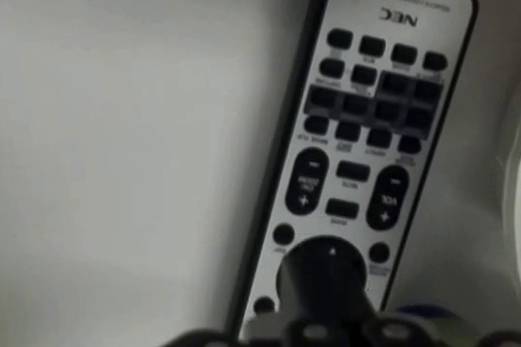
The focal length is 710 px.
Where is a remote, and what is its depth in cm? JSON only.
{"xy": [395, 10], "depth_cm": 21.1}
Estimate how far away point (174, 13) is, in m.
0.223
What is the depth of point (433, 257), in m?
0.259
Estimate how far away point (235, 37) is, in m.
0.227
